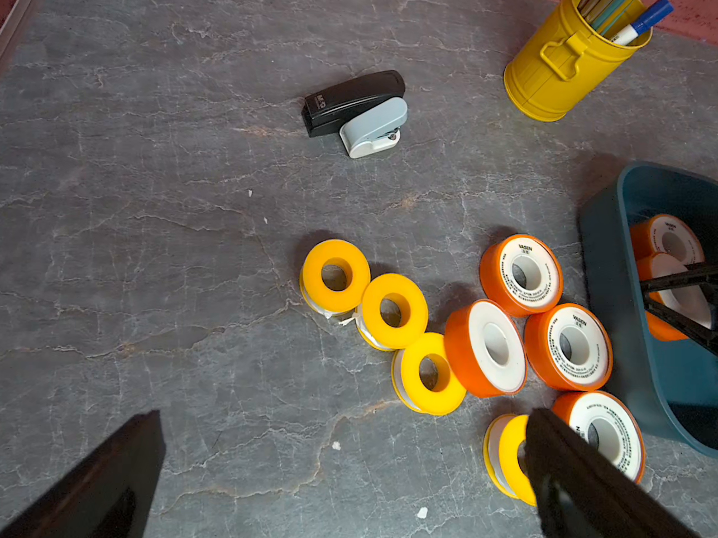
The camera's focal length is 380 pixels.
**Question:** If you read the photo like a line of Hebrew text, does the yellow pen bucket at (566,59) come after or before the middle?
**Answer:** Before

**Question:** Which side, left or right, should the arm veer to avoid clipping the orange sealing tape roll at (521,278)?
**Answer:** Left

